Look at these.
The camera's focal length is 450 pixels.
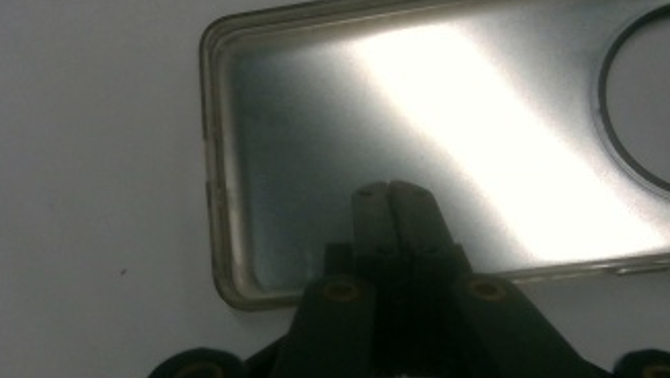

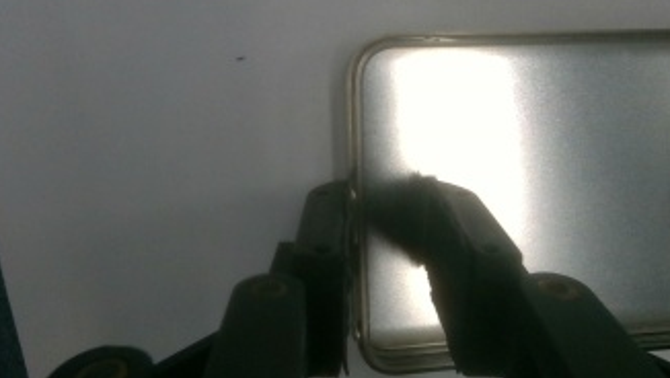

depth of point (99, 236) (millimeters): 110
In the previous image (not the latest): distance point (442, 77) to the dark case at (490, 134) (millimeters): 21
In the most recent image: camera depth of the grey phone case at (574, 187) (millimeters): 116
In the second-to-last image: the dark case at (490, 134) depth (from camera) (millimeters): 120
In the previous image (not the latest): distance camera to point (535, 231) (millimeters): 115
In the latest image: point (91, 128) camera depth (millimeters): 104
